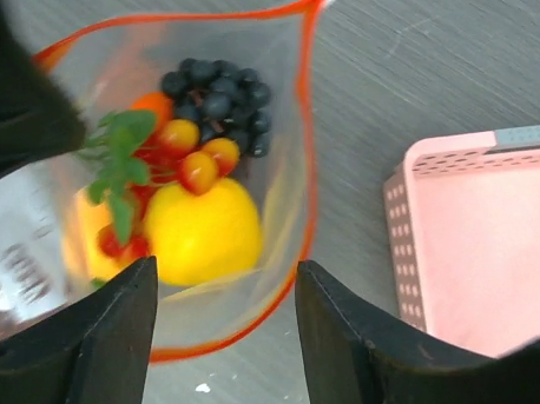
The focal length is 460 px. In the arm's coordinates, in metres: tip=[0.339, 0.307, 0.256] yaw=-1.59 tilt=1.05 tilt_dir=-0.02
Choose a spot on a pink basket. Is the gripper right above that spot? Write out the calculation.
Pink basket: at (501, 216)
Where the gripper would land: (230, 281)
Error right in the image ~ 0.226 m
Error up in the image ~ 0.054 m
Image right, in the arm's axes = (cos(yaw), sin(yaw)) = (cos(-1.59), sin(-1.59)) = (-0.019, -1.000)
Image up, in the arm's axes = (-sin(yaw), cos(yaw)) = (1.000, -0.019)
Move = error right * image right + error up * image up = 0.226 * (-0.019, -1.000) + 0.054 * (1.000, -0.019) = (0.050, -0.227) m
New position = tip + move = (0.339, 0.307) + (0.050, -0.227) = (0.389, 0.080) m
Length of the move = sqrt(0.050**2 + (-0.227)**2) = 0.232 m
Lined up (within 0.02 m)? 0.232 >= 0.02, so no
